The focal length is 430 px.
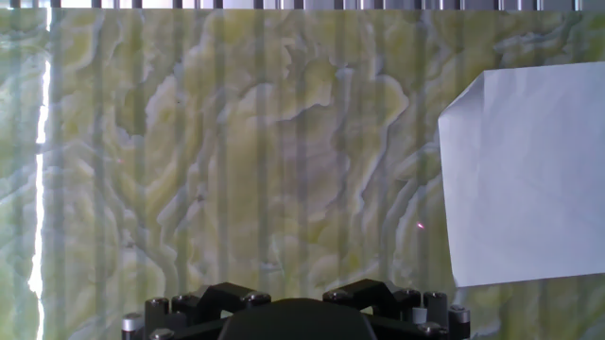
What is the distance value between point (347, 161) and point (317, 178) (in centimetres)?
3.5

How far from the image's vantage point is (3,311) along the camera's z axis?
41.8 cm

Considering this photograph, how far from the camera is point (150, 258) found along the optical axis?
0.421 meters

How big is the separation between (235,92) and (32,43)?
20.3 cm

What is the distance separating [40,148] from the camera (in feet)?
1.374

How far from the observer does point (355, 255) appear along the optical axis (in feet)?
1.395

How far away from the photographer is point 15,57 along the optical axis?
418 millimetres

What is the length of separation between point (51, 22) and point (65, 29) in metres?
0.016

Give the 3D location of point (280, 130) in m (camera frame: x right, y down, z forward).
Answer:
(-0.025, -0.035, 0.424)

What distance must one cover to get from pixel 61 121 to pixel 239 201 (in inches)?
7.48

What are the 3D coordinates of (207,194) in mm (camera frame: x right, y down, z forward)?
(-97, 28, 422)

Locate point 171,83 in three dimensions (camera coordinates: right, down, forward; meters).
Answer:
(-0.132, -0.081, 0.422)

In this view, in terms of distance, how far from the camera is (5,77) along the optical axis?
41.8 cm

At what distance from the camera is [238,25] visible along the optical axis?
42.4 cm

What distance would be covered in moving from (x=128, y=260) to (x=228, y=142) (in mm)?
152

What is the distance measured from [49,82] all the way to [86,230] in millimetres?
149

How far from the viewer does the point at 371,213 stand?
1.396 ft

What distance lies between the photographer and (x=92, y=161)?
0.420 m
